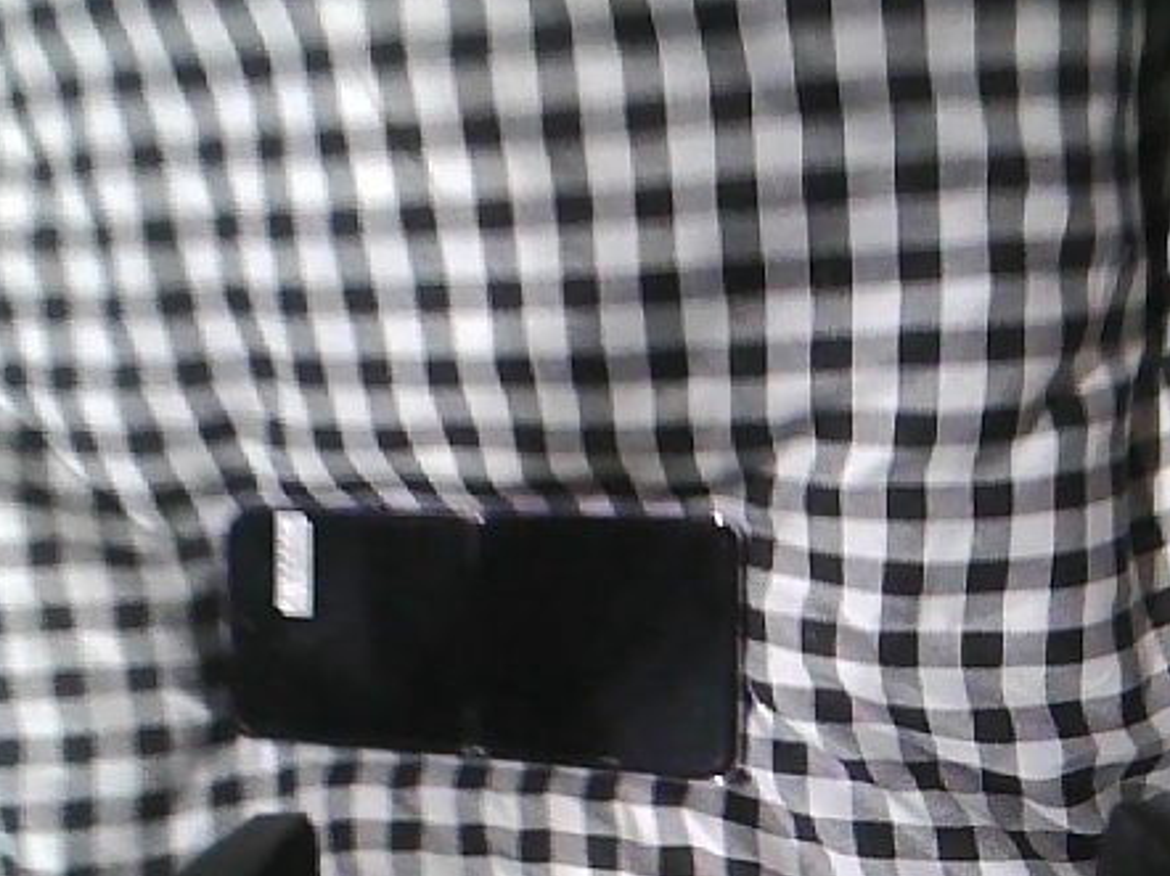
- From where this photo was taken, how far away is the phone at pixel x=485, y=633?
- ~38.7 centimeters
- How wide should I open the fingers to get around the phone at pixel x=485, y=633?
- ~6.9 centimeters
